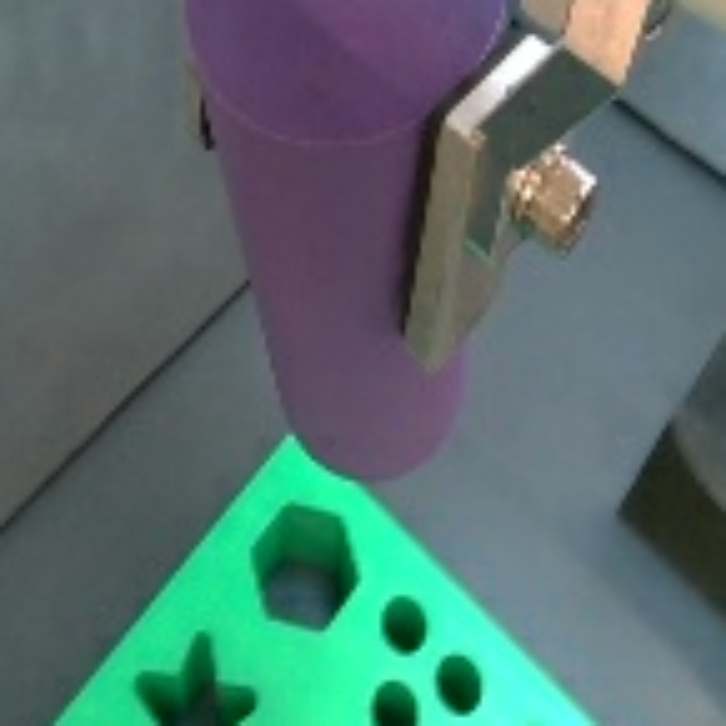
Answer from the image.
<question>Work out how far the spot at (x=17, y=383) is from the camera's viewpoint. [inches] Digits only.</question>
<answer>16.7</answer>
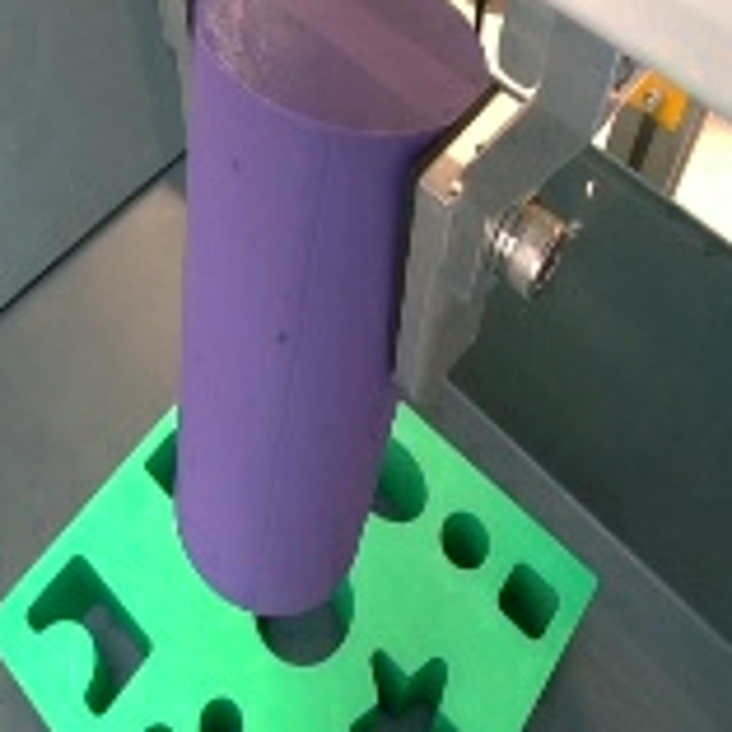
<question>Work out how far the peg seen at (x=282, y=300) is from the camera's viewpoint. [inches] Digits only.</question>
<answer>4.9</answer>
